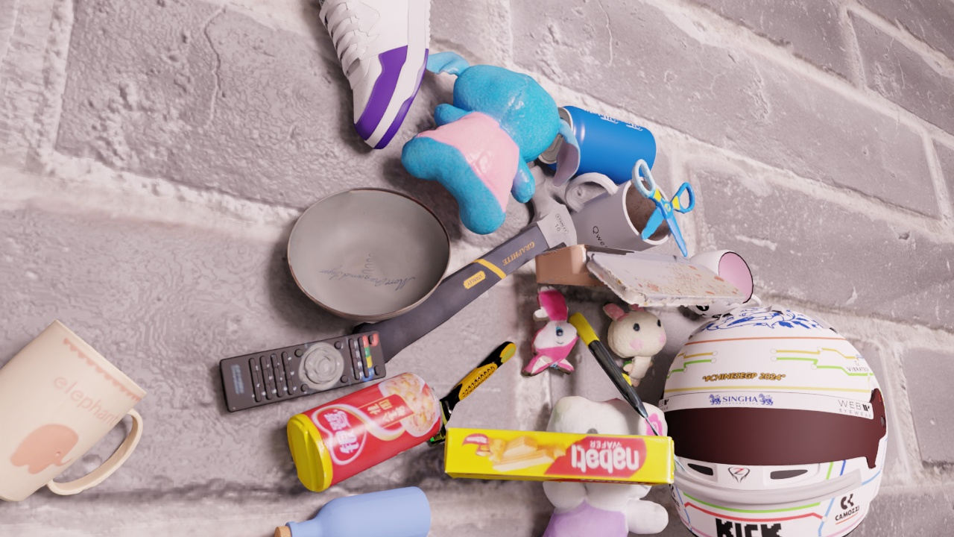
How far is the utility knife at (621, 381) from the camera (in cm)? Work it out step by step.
Edge pixels: (572, 314), (661, 435)
Actual size across the line of sight ≈ 15.8 cm
Size in the image = √((661 - 572)² + (435 - 314)²) = 150 px
Focal length ≈ 680 px
Distance from the camera = focal length · actual size / size in the image = 680 · 15.8 / 150 = 71.6 cm
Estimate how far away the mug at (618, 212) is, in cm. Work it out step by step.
Edge pixels: (573, 223), (667, 224)
Actual size across the line of sight ≈ 11.4 cm
Size in the image = √((667 - 573)² + (224 - 223)²) = 94 px
Distance from the camera = focal length · actual size / size in the image = 680 · 11.4 / 94 = 82.5 cm
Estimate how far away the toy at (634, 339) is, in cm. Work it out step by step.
Edge pixels: (635, 309), (635, 386)
Actual size across the line of sight ≈ 9.5 cm
Size in the image = 386 - 309 = 77 px
Distance from the camera = focal length · actual size / size in the image = 680 · 9.5 / 77 = 83.9 cm
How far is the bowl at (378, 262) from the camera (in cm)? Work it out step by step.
Edge pixels: (286, 254), (449, 254)
Actual size across the line of sight ≈ 15.3 cm
Size in the image = 449 - 286 = 163 px
Distance from the camera = focal length · actual size / size in the image = 680 · 15.3 / 163 = 63.8 cm
